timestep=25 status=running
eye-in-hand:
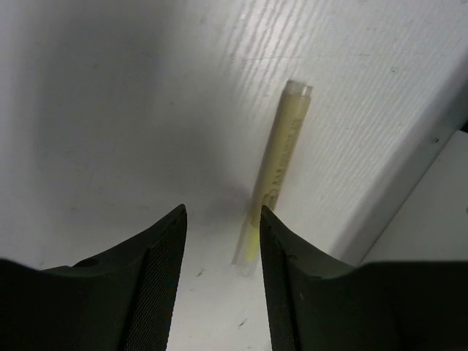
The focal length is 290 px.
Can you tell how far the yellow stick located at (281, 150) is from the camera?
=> 5.7 in
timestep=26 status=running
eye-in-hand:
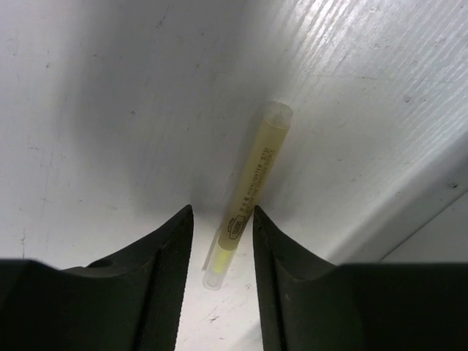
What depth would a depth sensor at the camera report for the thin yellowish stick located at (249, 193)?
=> 5.2 in
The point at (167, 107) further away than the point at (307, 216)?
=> no
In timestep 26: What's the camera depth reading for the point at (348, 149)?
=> 4.8 in
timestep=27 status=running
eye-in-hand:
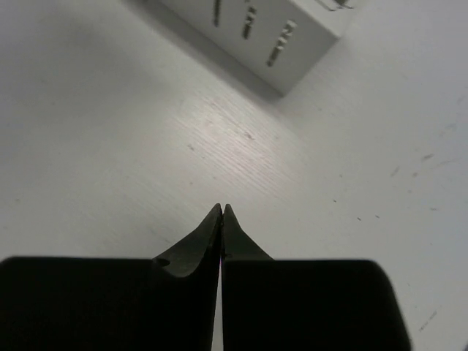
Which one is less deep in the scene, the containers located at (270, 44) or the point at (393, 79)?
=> the containers located at (270, 44)
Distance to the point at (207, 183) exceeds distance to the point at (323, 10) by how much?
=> 4.6 in
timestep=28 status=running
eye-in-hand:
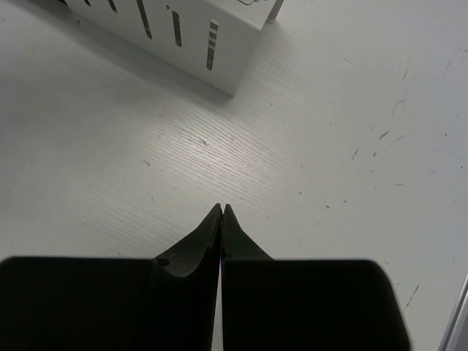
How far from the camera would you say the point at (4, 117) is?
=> 10.8 in
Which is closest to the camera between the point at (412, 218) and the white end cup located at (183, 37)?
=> the white end cup located at (183, 37)
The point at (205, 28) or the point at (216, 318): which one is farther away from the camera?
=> the point at (205, 28)
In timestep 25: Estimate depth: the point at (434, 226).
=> 6.2 in
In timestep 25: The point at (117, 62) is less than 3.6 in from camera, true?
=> no
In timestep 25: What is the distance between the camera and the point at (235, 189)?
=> 6.3 in
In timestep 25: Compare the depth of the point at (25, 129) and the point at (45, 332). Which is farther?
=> the point at (25, 129)
